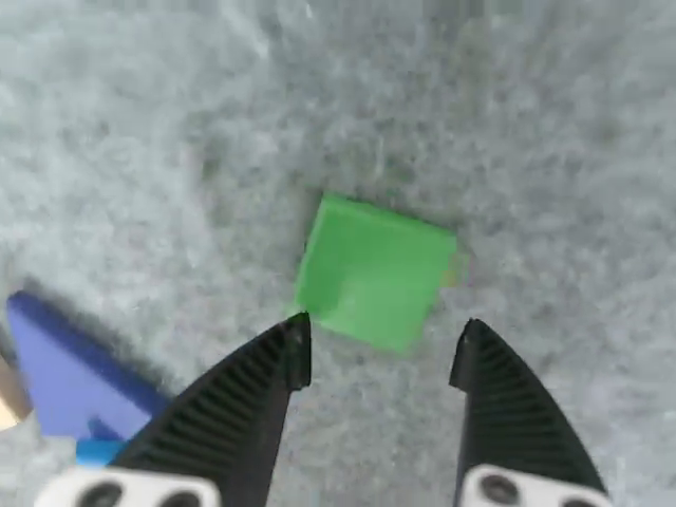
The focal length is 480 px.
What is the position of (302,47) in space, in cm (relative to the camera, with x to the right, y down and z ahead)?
(-0.7, -4.6, 11.0)

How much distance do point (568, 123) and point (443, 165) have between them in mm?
30

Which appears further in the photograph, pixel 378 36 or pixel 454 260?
pixel 454 260

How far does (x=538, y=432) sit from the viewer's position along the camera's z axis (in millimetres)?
86

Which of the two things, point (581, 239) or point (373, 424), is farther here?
point (373, 424)

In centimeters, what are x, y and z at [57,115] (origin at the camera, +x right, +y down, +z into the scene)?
(-6.9, -3.3, 12.0)

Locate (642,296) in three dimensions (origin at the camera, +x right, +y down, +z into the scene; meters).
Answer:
(0.083, 0.013, 0.129)

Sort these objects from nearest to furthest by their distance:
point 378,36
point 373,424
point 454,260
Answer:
point 378,36 → point 454,260 → point 373,424

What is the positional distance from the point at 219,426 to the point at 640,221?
0.363ft

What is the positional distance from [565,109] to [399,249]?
0.165 ft

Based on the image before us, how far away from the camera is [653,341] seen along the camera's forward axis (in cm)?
13.4

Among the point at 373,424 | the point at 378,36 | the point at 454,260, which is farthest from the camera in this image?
the point at 373,424

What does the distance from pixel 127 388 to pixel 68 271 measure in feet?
0.124

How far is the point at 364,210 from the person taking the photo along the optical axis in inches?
4.71

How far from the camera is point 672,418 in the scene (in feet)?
0.473

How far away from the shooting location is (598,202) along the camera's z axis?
120 mm

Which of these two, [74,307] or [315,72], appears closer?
[315,72]

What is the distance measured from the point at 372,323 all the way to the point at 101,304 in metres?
0.079

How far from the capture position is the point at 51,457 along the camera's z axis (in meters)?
0.166

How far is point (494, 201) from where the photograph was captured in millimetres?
121

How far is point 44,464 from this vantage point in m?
0.167

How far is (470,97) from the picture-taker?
0.368 feet

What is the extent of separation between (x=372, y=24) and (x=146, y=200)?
7.2cm
